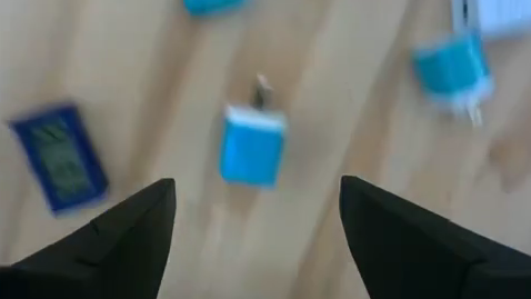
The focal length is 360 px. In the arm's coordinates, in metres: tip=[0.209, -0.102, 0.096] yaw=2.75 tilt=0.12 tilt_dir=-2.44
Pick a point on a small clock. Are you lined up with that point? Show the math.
Small clock: at (63, 161)
Going straight down, the gripper lands at: (238, 127)
Offset right in the image ≈ -0.099 m
Offset up in the image ≈ -0.022 m
Image right, in the arm's axes = (cos(yaw), sin(yaw)) = (cos(2.75), sin(2.75)) = (-0.924, 0.382)
Image up, in the arm's axes = (-sin(yaw), cos(yaw)) = (-0.382, -0.924)
Move = offset right · image right + offset up · image up = -0.099 · (-0.924, 0.382) + (-0.022) · (-0.382, -0.924) = (0.100, -0.017) m
New position = tip + move = (0.209, -0.102) + (0.100, -0.017) = (0.309, -0.119) m
Length of the move = √(0.100² + (-0.017)²) = 0.101 m
Lined up (within 0.02 m)? 0.101 ≥ 0.02, so no
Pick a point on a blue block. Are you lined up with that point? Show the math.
Blue block: at (253, 131)
Going straight down, the gripper lands at: (238, 127)
Offset right in the image ≈ 0.008 m
Offset up in the image ≈ -0.002 m
Image right, in the arm's axes = (cos(yaw), sin(yaw)) = (cos(2.75), sin(2.75)) = (-0.924, 0.382)
Image up, in the arm's axes = (-sin(yaw), cos(yaw)) = (-0.382, -0.924)
Move = offset right · image right + offset up · image up = 0.008 · (-0.924, 0.382) + (-0.002) · (-0.382, -0.924) = (-0.007, 0.005) m
New position = tip + move = (0.209, -0.102) + (-0.007, 0.005) = (0.202, -0.097) m
Length of the move = √((-0.007)² + 0.005²) = 0.009 m
Lined up (within 0.02 m)? 0.009 < 0.02, so yes
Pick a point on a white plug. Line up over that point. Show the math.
White plug: at (508, 1)
Going straight down, the gripper lands at: (238, 127)
Offset right in the image ≈ 0.145 m
Offset up in the image ≈ 0.064 m
Image right, in the arm's axes = (cos(yaw), sin(yaw)) = (cos(2.75), sin(2.75)) = (-0.924, 0.382)
Image up, in the arm's axes = (-sin(yaw), cos(yaw)) = (-0.382, -0.924)
Move = offset right · image right + offset up · image up = 0.145 · (-0.924, 0.382) + 0.064 · (-0.382, -0.924) = (-0.158, -0.004) m
New position = tip + move = (0.209, -0.102) + (-0.158, -0.004) = (0.051, -0.106) m
Length of the move = √((-0.158)² + (-0.004)²) = 0.158 m
Lined up to begin with (within 0.02 m)? 0.158 ≥ 0.02, so no
